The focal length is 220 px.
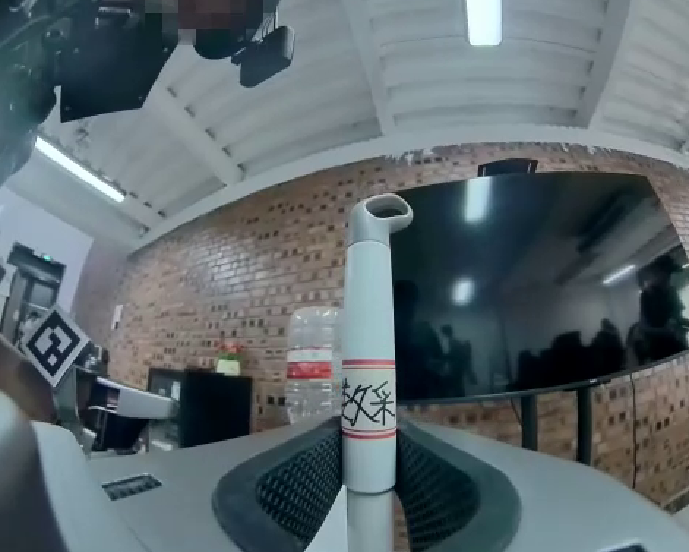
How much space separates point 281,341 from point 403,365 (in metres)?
0.805

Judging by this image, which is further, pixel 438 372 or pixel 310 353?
pixel 310 353

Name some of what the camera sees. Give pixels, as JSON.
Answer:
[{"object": "handle", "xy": [372, 322]}]

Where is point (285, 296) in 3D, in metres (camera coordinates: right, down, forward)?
(-0.343, 0.116, 1.273)

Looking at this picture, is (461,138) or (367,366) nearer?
(367,366)

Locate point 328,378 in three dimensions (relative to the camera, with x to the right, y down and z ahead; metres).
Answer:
(-0.056, 0.320, 0.648)

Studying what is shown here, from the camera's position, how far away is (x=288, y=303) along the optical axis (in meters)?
1.247

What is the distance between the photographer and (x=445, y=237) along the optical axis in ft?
2.109

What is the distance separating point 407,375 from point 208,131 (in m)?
2.430

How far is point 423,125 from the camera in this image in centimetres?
164.8

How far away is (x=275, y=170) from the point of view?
1879 mm

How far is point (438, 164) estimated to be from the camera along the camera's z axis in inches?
51.18

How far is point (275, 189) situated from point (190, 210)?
4.087ft

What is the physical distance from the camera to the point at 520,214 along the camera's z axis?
1.885ft

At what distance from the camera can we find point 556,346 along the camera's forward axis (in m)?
0.403

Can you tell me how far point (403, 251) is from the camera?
0.682 m

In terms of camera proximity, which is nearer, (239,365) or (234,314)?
(239,365)

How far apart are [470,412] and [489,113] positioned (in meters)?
2.195
